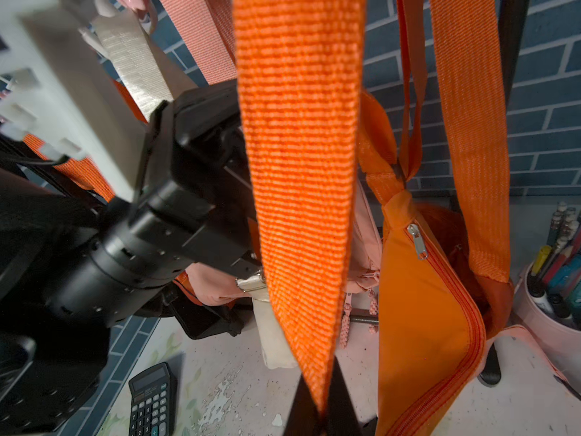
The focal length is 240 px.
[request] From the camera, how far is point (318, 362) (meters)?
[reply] 0.070 meters
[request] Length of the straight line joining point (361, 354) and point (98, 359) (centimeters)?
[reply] 39.2 centimeters
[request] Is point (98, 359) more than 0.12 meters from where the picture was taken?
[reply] Yes
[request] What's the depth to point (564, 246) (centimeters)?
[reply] 22.2 centimeters
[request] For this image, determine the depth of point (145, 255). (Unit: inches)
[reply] 5.4 inches
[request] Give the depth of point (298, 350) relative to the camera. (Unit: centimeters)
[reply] 7.7 centimeters
